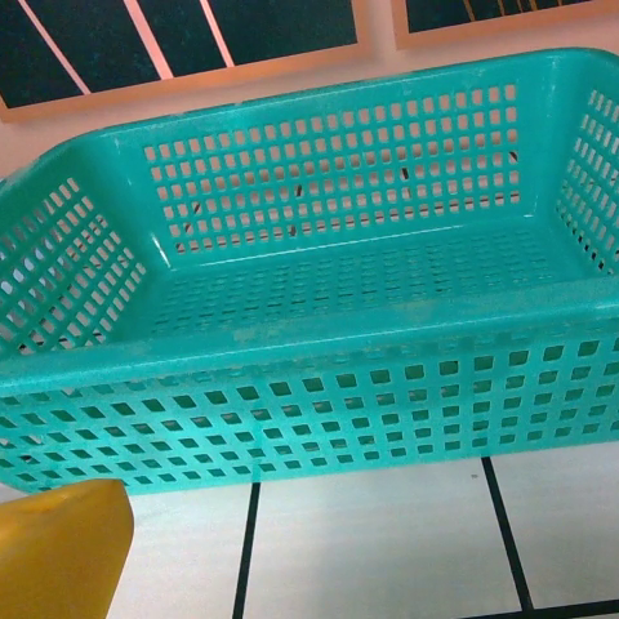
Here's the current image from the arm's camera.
Operator: What lateral offset separates the teal basket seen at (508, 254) from the gripper's fingertips?
Robot: 88 mm right
Operator: find the forward offset of the teal basket from the fingertips along the approach axis
Robot: 241 mm
